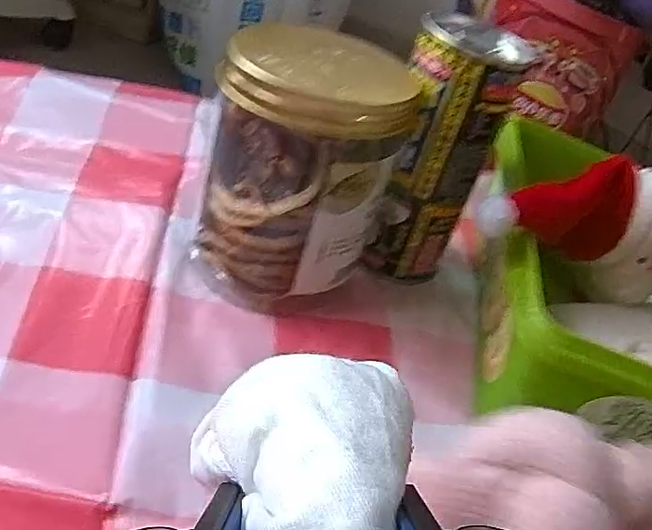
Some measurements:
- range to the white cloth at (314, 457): 129 mm.
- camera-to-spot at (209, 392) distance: 264 mm.
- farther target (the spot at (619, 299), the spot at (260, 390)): The spot at (619, 299).
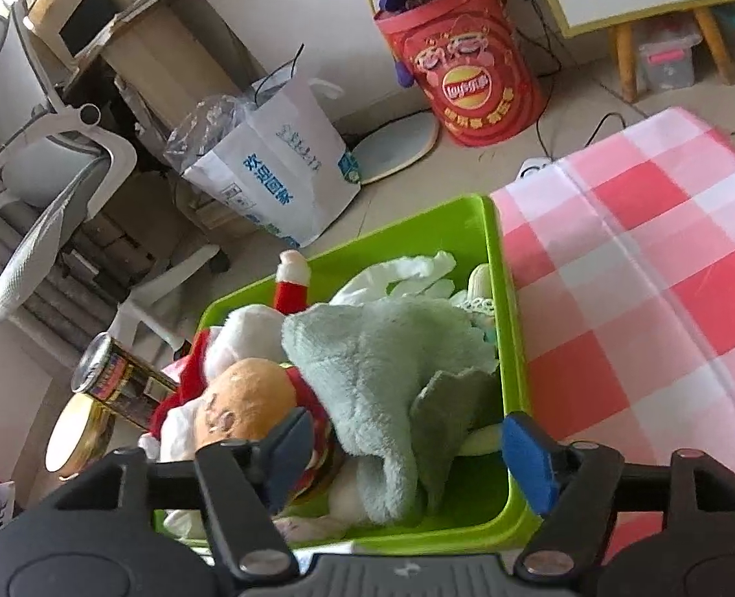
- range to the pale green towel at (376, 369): 199 mm.
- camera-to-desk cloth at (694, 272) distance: 231 mm.
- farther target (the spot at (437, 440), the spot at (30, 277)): The spot at (30, 277).
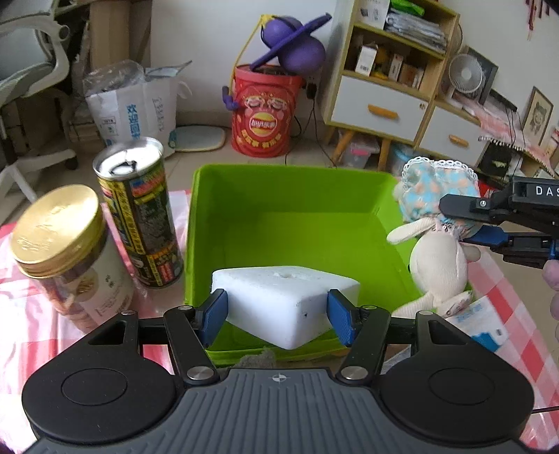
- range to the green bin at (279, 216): 316 mm.
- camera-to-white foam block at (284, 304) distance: 115 mm.
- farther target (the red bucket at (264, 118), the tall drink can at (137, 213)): The red bucket.
